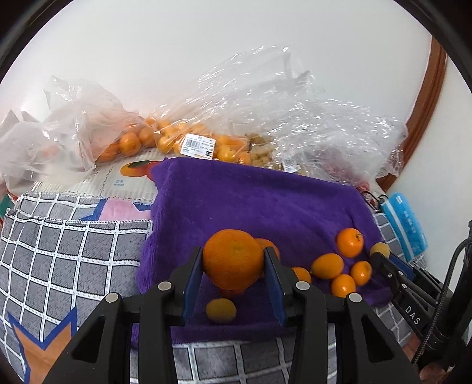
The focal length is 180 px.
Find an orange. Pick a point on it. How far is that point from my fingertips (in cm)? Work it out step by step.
Where the fingertips would meet: at (232, 252), depth ≈ 13.1 cm
Orange: at (232, 258), depth ≈ 10.1 cm
Forward = object depth - fingertip depth = 10.1 - 13.1 = -3.0 cm
Right of the fingertips ≈ 0.0 cm
Down from the fingertips ≈ -0.4 cm
Distance = √(forward² + right² + down²) = √((-3.0)² + 0.0² + (-0.4)²) = 3.0 cm
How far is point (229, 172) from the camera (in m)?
0.244
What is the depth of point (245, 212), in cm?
23.5
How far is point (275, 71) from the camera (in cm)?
21.5
